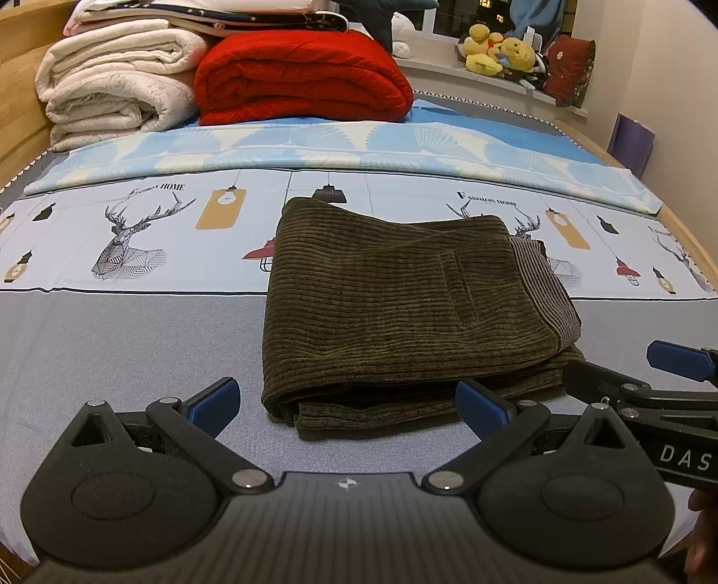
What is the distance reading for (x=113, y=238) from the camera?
415 millimetres

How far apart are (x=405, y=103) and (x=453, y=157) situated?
0.761ft

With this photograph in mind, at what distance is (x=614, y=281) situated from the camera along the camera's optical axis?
43.7cm

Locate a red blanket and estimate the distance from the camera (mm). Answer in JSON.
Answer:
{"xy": [305, 81], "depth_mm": 682}

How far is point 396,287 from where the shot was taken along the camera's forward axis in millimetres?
321

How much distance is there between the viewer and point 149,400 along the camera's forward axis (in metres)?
0.257

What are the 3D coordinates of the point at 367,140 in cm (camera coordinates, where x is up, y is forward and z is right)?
(35.9, 69.5, 4.0)

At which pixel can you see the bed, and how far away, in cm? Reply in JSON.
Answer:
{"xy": [112, 341], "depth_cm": 29.5}

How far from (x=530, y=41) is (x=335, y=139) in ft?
5.011

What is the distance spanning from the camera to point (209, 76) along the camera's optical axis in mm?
636

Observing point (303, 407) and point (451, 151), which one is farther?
point (451, 151)

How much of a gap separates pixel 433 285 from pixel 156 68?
0.897 meters

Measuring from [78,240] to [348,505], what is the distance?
587 millimetres

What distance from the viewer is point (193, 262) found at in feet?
1.281

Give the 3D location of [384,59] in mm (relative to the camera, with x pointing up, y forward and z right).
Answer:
(617, 695, 88)

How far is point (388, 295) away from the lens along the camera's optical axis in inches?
12.28

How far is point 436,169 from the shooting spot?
2.015ft

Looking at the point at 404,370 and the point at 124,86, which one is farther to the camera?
the point at 124,86

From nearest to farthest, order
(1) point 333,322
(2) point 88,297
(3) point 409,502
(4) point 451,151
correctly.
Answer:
(3) point 409,502
(1) point 333,322
(2) point 88,297
(4) point 451,151
